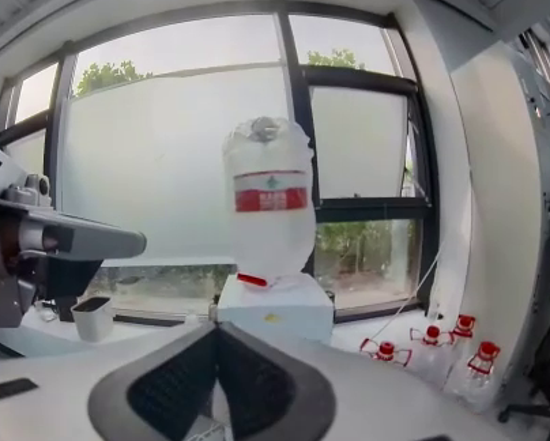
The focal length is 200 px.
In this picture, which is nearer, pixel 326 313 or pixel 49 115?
pixel 326 313

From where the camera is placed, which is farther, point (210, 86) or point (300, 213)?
point (210, 86)

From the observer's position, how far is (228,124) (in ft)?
3.610

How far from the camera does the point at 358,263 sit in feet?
4.587

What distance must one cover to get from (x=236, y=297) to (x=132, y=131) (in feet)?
3.894

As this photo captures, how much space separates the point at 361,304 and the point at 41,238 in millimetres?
1648

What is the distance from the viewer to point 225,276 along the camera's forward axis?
4.031 ft

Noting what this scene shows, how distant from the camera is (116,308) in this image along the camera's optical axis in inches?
41.61

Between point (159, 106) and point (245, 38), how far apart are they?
73.2 centimetres

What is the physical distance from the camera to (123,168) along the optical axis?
1.012m

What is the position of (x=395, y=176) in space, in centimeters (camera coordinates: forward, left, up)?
(131.2, -80.0, 28.2)

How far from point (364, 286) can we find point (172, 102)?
175.4 centimetres

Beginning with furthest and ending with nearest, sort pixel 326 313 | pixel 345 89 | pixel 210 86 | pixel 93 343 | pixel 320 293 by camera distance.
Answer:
pixel 345 89 → pixel 210 86 → pixel 93 343 → pixel 320 293 → pixel 326 313

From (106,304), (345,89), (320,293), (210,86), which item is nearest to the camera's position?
(320,293)

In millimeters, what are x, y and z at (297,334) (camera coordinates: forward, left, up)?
(501, -68, -290)

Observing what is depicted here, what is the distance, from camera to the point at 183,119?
3.464ft

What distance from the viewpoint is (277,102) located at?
113.7 cm

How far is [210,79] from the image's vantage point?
3.496ft

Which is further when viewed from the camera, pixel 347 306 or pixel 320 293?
pixel 347 306

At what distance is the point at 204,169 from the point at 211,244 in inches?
17.19

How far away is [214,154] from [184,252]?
60.4 centimetres

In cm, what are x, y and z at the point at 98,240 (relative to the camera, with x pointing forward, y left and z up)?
(12.6, 14.0, -1.7)

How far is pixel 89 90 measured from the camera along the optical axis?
3.032 feet
